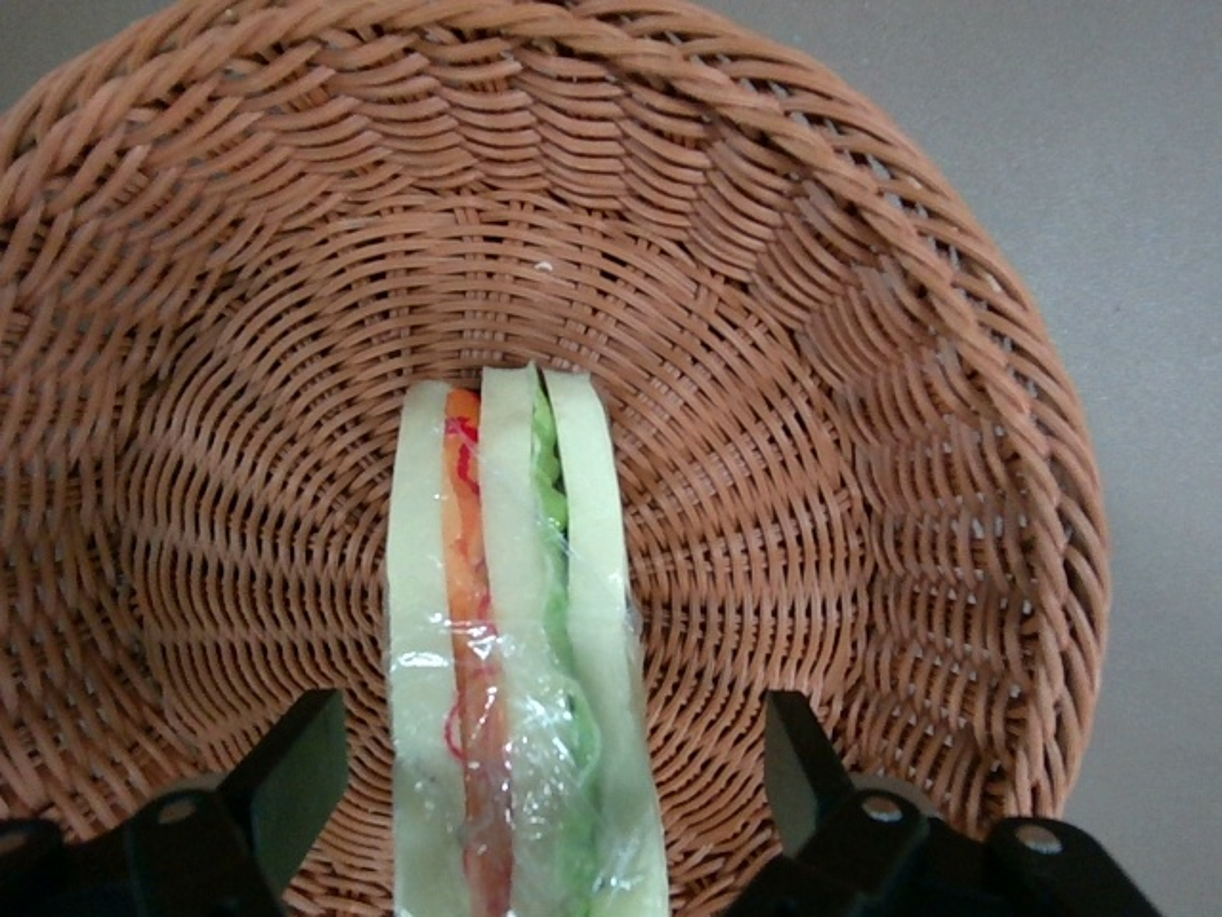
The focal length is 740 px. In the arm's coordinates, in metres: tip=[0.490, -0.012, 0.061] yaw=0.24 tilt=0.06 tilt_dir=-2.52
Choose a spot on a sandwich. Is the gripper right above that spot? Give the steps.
Sandwich: pixel (510, 650)
Where the gripper would land: (561, 705)
Error right in the image ≈ -0.007 m
Error up in the image ≈ 0.020 m
Image right, in the arm's axes = (cos(yaw), sin(yaw)) = (cos(0.24), sin(0.24)) = (0.971, 0.238)
Image up, in the arm's axes = (-sin(yaw), cos(yaw)) = (-0.238, 0.971)
Move = error right × image right + error up × image up = -0.007 × (0.971, 0.238) + 0.020 × (-0.238, 0.971) = (-0.012, 0.018) m
New position = tip + move = (0.490, -0.012) + (-0.012, 0.018) = (0.478, 0.006) m
Distance to move = √((-0.012)² + 0.018²) = 0.022 m
Lined up (within 0.02 m)? 0.022 ≥ 0.02, so no
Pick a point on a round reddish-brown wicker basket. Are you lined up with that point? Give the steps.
Round reddish-brown wicker basket: pixel (839, 383)
Where the gripper would land: (561, 705)
Error right in the image ≈ 0.066 m
Error up in the image ≈ 0.068 m
Image right, in the arm's axes = (cos(yaw), sin(yaw)) = (cos(0.24), sin(0.24)) = (0.971, 0.238)
Image up, in the arm's axes = (-sin(yaw), cos(yaw)) = (-0.238, 0.971)
Move = error right × image right + error up × image up = 0.066 × (0.971, 0.238) + 0.068 × (-0.238, 0.971) = (0.048, 0.082) m
New position = tip + move = (0.490, -0.012) + (0.048, 0.082) = (0.538, 0.070) m
Distance to move = √(0.048² + 0.082²) = 0.095 m
Lined up (within 0.02 m)? 0.095 ≥ 0.02, so no
